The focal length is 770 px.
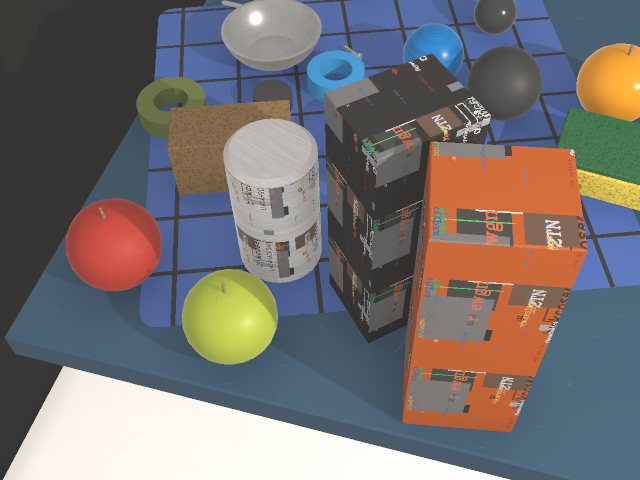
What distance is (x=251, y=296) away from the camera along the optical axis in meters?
0.535

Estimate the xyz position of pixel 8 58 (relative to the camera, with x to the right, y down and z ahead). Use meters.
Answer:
(-0.406, -0.236, 1.004)

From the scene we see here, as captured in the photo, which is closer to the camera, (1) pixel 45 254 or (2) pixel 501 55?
(2) pixel 501 55

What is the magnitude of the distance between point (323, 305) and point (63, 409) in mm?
828

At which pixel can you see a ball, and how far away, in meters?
(505, 82), 0.667 meters

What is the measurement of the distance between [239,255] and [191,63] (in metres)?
0.249

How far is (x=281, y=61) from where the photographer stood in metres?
0.730

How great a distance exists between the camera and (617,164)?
633mm

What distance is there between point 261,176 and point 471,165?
6.60 inches

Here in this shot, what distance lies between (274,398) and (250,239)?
0.385 feet

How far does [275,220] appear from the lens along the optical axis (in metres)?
0.546

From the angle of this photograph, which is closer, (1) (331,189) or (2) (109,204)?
(1) (331,189)

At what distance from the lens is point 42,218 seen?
45.72 inches

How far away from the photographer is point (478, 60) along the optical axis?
688 millimetres

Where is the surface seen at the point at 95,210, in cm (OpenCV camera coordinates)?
(-16.8, -2.2, 57.8)

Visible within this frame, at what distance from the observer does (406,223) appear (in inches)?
18.89

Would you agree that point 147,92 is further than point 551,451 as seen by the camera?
Yes

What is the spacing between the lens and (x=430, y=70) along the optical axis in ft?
1.515
